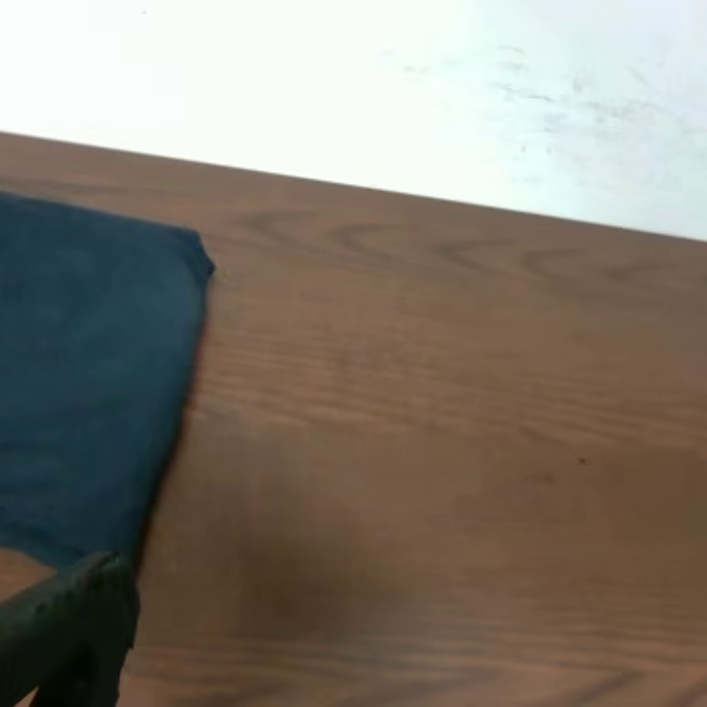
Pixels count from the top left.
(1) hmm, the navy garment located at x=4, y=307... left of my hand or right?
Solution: left
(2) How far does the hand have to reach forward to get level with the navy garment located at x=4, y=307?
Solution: 0.299 m
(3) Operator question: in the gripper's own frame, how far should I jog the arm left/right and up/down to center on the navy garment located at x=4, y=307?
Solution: left 0.273 m and down 0.076 m
